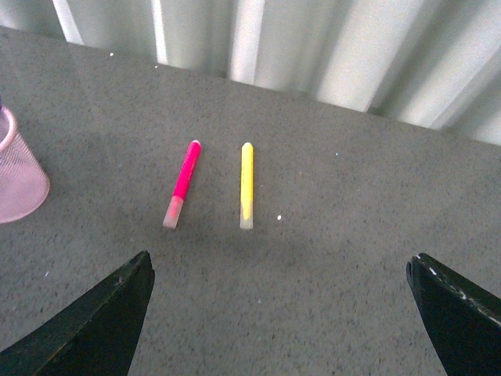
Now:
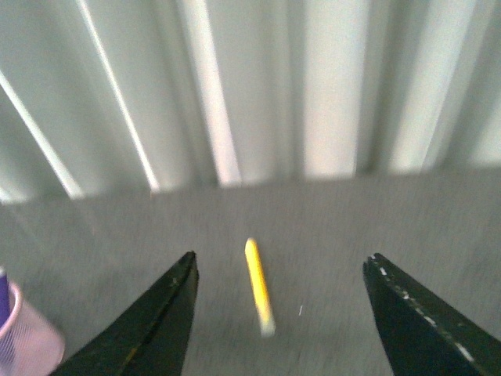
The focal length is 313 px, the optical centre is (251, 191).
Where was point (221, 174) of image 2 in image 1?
[234, 71]
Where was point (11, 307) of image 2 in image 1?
[2, 130]
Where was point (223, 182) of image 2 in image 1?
[234, 79]
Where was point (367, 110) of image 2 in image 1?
[405, 49]
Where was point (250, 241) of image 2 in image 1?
[247, 145]
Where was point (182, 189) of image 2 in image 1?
[190, 72]
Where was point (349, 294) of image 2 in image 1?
[326, 216]
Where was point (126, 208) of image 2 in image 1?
[127, 73]
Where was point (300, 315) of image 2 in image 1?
[277, 222]
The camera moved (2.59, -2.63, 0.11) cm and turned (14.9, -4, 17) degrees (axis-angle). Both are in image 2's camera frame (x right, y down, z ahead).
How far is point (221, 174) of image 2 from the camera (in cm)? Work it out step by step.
Match in image 1: (234, 71)
Lens distortion: small
Corrected for the turn = (234, 71) rotated by (-14.9, 4, -17) degrees = (235, 163)
Parallax in x = 235 - 221 = 14 px
Pixels from centre = 235 - 251 = -16 px
Depth = (focal length * move right - pixels from centre * move ahead) / parallax = (313 * 2.59 - (-16) * 0.11) / 14 = (810.67 - (-1.76)) / 14 = 812.43 / 14 = 58.0 cm
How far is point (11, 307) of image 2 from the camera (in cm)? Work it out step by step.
Match in image 1: (2, 130)
Lens distortion: small
Corrected for the turn = (2, 130) rotated by (-14.9, 4, -17) degrees = (38, 281)
Parallax in x = 38 - 11 = 27 px
Pixels from centre = 38 - 251 = -213 px
Depth = (focal length * move right - pixels from centre * move ahead) / parallax = (313 * 2.59 - (-213) * 0.11) / 27 = (810.67 - (-23.43)) / 27 = 834.1 / 27 = 30.9 cm
